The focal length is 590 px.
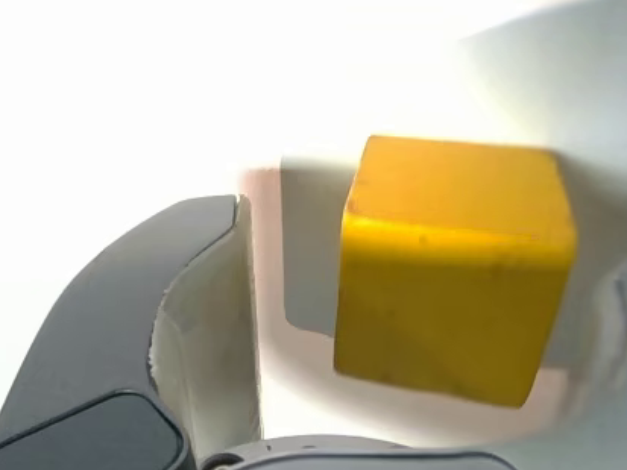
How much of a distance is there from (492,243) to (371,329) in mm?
27

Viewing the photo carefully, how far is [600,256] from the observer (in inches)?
5.80

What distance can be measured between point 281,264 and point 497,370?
0.238 feet

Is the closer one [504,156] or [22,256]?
[504,156]

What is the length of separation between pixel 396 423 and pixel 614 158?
0.10 m

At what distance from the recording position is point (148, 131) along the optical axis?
0.15 metres

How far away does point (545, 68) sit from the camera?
128 mm

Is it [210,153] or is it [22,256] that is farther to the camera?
[22,256]

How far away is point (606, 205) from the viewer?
140 millimetres

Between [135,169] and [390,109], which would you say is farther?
[135,169]

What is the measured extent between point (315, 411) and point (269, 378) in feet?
0.06

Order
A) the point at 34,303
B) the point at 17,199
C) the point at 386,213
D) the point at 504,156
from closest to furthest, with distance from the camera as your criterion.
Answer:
1. the point at 386,213
2. the point at 504,156
3. the point at 17,199
4. the point at 34,303

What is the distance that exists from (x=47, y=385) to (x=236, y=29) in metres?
0.09

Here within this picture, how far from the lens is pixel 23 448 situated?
66mm

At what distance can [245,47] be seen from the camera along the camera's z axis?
0.452 ft

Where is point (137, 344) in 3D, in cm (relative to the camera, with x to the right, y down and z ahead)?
(-2.4, 1.5, 7.9)

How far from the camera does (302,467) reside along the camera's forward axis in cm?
6.0

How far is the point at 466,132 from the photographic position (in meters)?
0.14

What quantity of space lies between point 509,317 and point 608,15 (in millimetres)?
62

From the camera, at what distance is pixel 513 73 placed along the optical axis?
0.426ft

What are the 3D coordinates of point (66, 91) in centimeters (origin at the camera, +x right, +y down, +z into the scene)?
(-6.6, -3.8, 15.3)

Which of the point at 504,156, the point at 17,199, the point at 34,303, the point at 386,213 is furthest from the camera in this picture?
the point at 34,303

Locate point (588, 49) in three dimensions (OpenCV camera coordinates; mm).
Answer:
(54, -37, 125)
